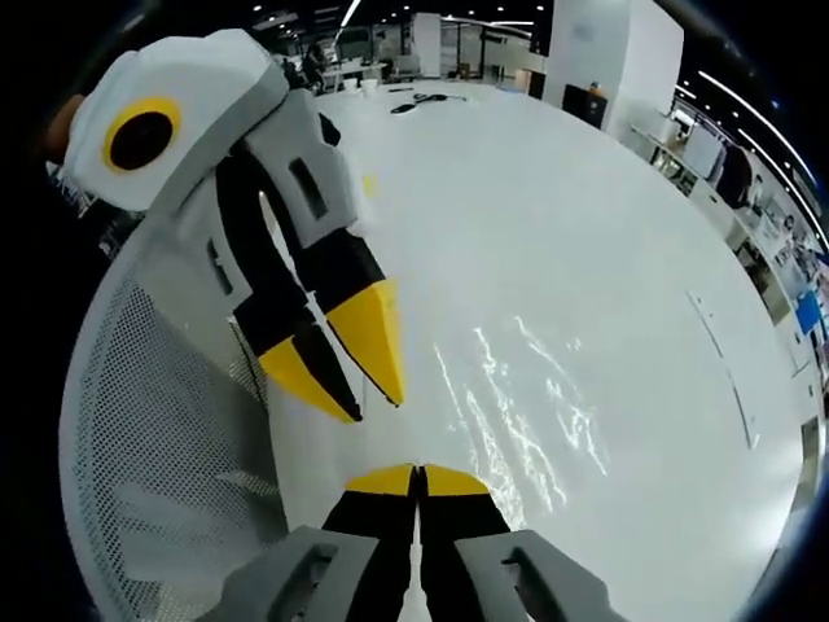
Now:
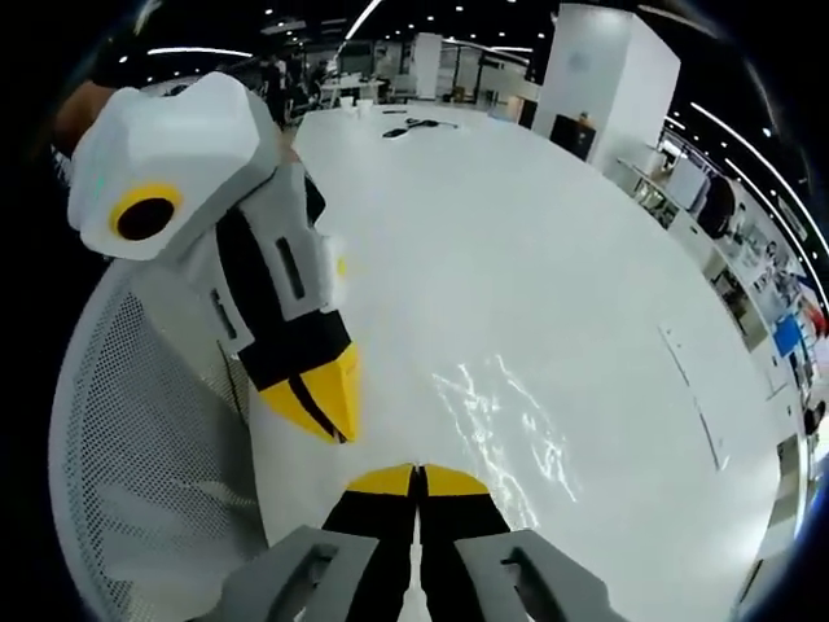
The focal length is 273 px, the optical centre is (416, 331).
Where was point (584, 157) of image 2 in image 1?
[599, 125]
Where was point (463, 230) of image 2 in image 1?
[478, 197]
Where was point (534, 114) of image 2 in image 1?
[543, 85]
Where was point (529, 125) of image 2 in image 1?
[539, 95]
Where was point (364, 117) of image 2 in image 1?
[370, 96]
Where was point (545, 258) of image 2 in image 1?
[565, 224]
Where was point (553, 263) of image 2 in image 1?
[573, 229]
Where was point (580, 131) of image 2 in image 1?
[592, 101]
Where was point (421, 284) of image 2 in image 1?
[439, 252]
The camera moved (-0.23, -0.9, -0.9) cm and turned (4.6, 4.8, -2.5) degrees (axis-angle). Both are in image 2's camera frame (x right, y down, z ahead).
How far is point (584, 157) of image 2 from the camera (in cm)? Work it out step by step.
Same point in image 1: (599, 125)
Lens distortion: too large to triangulate
Depth ≈ 170.8 cm
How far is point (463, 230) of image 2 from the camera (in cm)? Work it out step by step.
Same point in image 1: (478, 197)
Lens distortion: too large to triangulate
Depth ≈ 39.2 cm
